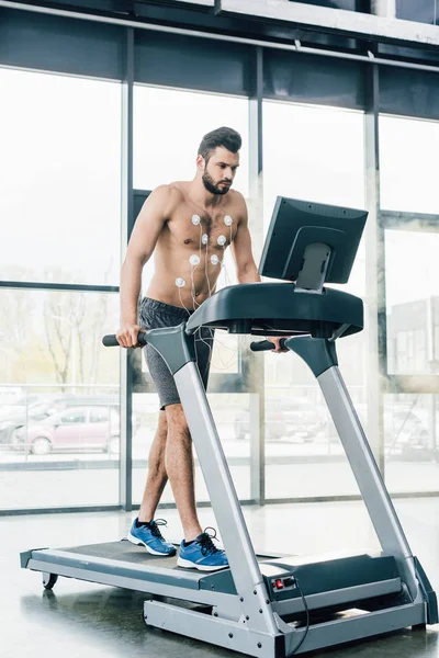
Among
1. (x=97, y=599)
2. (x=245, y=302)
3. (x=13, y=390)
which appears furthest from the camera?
(x=13, y=390)

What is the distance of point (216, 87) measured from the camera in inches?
217

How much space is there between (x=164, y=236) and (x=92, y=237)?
2.26 m

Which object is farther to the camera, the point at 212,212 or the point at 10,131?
the point at 10,131

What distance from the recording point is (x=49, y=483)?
511cm

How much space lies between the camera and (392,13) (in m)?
5.12

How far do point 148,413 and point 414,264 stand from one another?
2086 millimetres

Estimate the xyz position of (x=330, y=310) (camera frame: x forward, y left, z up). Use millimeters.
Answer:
(2352, -306, 50)

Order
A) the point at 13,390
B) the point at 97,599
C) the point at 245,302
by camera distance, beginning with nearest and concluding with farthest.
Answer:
the point at 245,302 → the point at 97,599 → the point at 13,390

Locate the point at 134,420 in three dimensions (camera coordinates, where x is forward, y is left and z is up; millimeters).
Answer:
(5203, 517, -557)

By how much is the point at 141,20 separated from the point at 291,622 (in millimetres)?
4004

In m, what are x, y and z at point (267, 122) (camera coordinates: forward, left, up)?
(5.61, -0.31, 1.36)

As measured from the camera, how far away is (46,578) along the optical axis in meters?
2.98

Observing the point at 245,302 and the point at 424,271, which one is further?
the point at 424,271

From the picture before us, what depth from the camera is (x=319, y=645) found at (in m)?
2.19

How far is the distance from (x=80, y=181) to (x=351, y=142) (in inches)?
73.9

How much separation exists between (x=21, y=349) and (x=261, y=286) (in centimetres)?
308

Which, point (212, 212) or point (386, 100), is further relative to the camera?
point (386, 100)

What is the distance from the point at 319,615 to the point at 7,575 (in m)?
1.27

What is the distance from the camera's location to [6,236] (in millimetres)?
5062

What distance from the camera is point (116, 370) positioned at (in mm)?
5227

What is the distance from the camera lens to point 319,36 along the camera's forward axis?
5.37 meters

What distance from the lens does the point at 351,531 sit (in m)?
4.17
